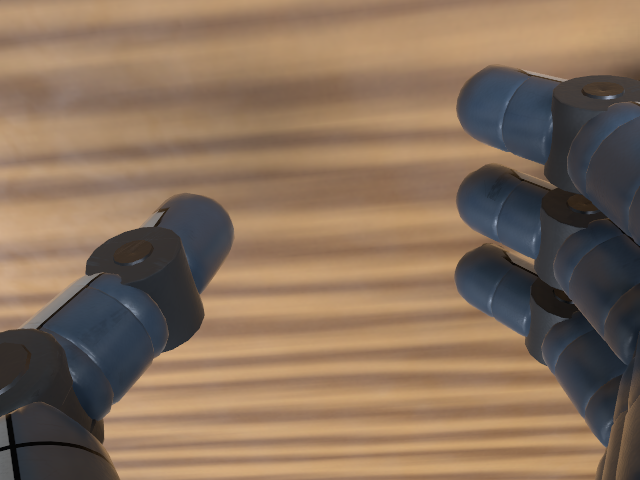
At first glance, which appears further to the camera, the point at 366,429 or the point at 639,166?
the point at 366,429

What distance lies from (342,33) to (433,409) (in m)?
0.341

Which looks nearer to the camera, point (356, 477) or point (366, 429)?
point (366, 429)

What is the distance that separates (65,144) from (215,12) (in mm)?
129

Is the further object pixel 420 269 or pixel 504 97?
pixel 420 269

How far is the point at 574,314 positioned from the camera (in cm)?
11.8

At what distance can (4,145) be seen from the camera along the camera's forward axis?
1.149ft

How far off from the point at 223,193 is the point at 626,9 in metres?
0.253

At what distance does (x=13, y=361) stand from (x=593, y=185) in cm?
9.6

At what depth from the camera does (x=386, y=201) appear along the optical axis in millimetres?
372

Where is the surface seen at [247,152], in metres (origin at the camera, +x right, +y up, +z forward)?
(-0.045, 0.054, 0.351)

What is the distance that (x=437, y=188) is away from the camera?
0.365m

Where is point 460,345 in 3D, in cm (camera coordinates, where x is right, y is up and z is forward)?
(11.3, -8.5, 45.4)

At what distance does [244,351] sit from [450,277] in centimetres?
17.6

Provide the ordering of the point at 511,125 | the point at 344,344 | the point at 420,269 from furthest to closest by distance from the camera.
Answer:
the point at 344,344
the point at 420,269
the point at 511,125

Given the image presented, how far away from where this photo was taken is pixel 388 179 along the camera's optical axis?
14.23 inches

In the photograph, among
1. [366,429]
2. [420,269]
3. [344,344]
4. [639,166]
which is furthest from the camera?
[366,429]

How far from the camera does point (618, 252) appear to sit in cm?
9.7

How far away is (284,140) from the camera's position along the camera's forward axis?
346 millimetres

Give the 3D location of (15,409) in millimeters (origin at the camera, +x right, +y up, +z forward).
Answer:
(-45, -25, 83)

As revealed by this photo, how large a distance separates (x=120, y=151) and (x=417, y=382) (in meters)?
0.302

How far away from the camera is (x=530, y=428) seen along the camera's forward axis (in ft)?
1.704

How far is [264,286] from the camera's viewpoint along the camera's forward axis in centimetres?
41.8
